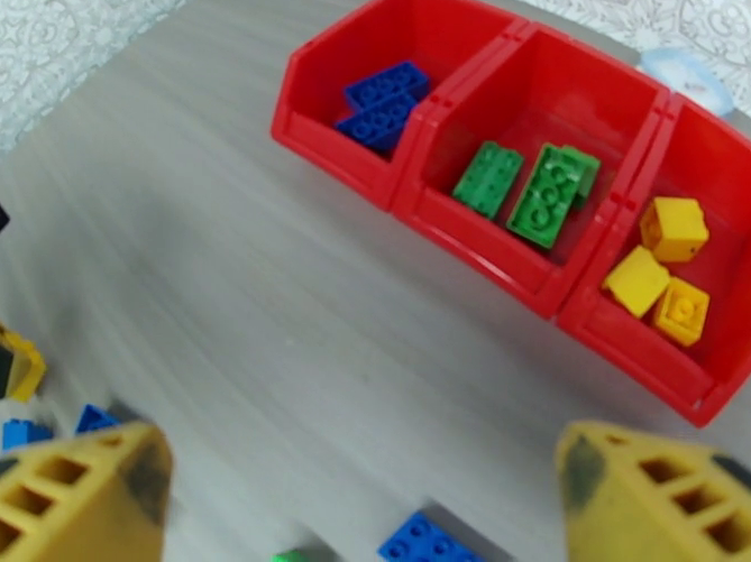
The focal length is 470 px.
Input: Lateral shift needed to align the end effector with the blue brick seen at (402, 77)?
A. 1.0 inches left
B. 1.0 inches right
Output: B.
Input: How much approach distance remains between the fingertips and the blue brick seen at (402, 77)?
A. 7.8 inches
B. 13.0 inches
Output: B.
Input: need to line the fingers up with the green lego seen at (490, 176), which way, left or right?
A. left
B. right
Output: B.
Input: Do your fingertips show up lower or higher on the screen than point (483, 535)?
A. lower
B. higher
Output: B.
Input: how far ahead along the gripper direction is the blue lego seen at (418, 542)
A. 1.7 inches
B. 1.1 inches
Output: A.
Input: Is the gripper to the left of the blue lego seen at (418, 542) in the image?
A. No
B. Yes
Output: B.
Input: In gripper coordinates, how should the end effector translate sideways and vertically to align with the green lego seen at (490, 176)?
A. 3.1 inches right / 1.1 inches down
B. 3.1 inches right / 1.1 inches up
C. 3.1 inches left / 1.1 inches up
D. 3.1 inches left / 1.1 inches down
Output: A.
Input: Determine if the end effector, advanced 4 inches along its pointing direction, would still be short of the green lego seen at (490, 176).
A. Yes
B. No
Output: A.
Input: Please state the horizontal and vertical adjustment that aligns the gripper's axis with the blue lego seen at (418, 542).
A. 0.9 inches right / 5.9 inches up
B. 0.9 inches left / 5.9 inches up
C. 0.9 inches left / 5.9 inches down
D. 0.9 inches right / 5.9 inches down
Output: D.
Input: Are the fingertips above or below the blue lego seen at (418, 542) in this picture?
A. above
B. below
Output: A.
